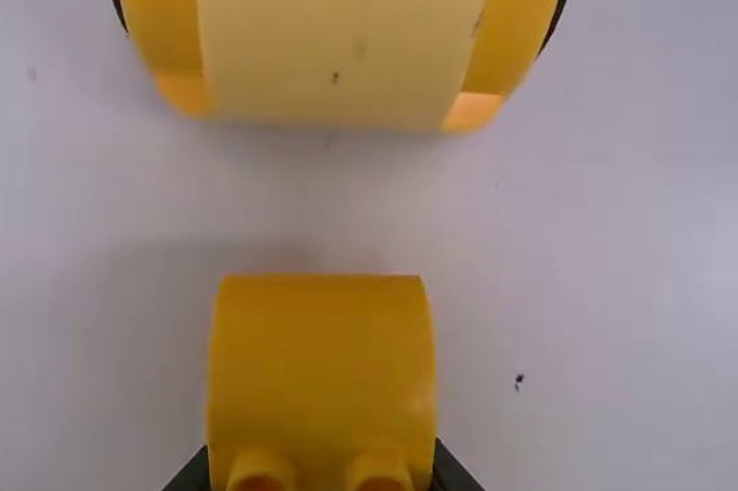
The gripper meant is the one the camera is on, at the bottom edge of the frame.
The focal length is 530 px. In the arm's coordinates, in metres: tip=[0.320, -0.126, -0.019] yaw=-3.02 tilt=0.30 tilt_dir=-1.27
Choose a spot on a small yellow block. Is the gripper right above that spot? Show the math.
Small yellow block: at (320, 367)
Spot straight below the gripper: (320, 468)
Error right in the image ≈ 0.001 m
Error up in the image ≈ 0.025 m
Image right, in the arm's axes = (cos(yaw), sin(yaw)) = (cos(-3.02), sin(-3.02)) = (-0.993, -0.121)
Image up, in the arm's axes = (-sin(yaw), cos(yaw)) = (0.121, -0.993)
Move = error right × image right + error up × image up = 0.001 × (-0.993, -0.121) + 0.025 × (0.121, -0.993) = (0.002, -0.025) m
Goal = tip + move = (0.320, -0.126) + (0.002, -0.025) = (0.322, -0.151) m
Length of the move = √(0.002² + (-0.025)²) = 0.025 m
Lined up (within 0.02 m)? 0.025 ≥ 0.02, so no
